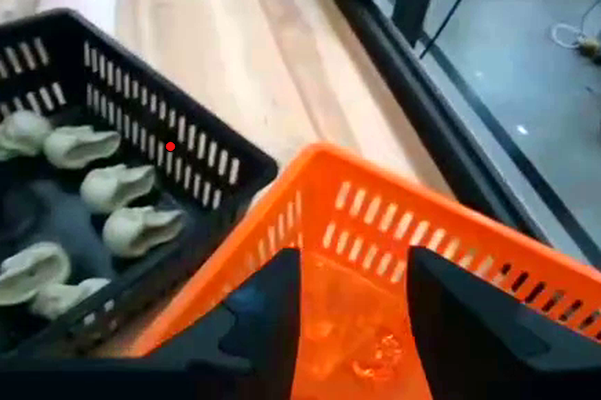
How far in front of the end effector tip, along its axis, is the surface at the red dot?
4 inches more.
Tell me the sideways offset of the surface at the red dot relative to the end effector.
Best guess: 3 inches to the left.
